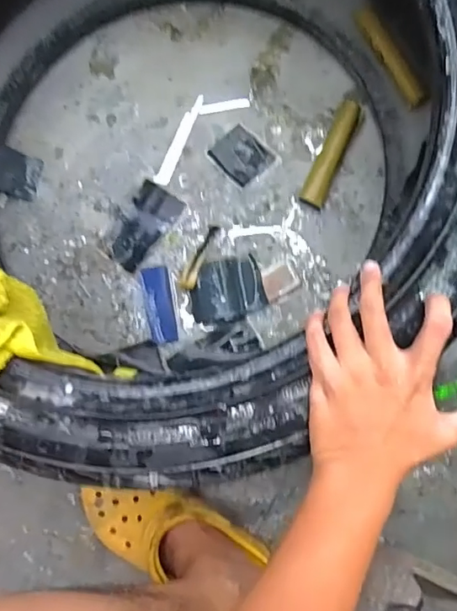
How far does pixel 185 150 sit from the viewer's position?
2.227 ft

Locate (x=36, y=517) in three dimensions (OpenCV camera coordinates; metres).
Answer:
(-0.237, 0.261, 0.625)

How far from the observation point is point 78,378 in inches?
16.22

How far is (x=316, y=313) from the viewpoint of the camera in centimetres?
39.7

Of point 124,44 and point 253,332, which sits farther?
point 124,44

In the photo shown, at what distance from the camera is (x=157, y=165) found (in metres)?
0.690

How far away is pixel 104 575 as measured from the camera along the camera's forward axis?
621 millimetres

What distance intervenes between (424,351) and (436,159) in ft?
0.533

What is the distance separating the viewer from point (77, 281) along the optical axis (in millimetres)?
671

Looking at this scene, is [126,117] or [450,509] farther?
[126,117]

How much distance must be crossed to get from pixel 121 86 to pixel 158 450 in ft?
1.741

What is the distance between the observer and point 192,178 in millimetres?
672

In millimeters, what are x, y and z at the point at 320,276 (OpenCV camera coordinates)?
(115, -36, 636)

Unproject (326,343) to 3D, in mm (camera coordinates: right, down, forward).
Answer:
(72, 28, 372)

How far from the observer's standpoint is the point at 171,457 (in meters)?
0.386

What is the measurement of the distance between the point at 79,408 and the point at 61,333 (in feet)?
0.946

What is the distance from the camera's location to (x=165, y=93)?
2.286 ft

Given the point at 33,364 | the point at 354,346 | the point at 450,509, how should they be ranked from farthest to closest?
1. the point at 450,509
2. the point at 33,364
3. the point at 354,346

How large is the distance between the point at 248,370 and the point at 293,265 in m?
0.275

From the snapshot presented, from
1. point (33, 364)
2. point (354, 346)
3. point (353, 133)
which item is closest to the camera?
point (354, 346)

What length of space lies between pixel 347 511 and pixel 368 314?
0.435ft

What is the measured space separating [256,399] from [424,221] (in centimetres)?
19.1

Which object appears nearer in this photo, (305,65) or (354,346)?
(354,346)
